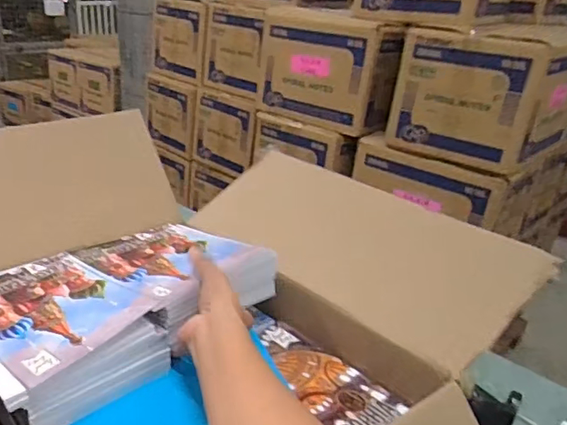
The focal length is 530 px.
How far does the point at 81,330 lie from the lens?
456mm

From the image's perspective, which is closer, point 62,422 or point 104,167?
point 62,422

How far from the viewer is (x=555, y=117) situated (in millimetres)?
1602

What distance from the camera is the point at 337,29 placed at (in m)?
1.689

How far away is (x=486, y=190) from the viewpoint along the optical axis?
149.4 centimetres

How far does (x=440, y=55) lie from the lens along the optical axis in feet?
4.879

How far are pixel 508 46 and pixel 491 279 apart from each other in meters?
0.967

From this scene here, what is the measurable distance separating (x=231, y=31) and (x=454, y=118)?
3.280ft

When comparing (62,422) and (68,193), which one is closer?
(62,422)

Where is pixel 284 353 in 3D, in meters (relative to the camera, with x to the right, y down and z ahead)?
(-0.001, 0.154, 0.561)

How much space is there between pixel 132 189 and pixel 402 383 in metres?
0.410

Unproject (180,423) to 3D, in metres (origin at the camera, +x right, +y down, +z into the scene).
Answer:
(-0.095, 0.194, 0.454)

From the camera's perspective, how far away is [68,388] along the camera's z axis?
424 mm

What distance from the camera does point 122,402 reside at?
18.68 inches

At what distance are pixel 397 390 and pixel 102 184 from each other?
1.411 ft

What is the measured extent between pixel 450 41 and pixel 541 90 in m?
0.256

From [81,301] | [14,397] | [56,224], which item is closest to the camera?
[14,397]

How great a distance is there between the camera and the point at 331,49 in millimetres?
1720

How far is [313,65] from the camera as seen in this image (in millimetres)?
1769

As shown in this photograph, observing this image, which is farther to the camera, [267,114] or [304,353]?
[267,114]

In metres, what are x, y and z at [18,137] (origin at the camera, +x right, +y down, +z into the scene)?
(-0.312, -0.087, 0.592)

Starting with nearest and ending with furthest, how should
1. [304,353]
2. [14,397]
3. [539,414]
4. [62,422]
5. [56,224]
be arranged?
1. [14,397]
2. [62,422]
3. [304,353]
4. [56,224]
5. [539,414]

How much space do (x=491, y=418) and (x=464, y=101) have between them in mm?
935
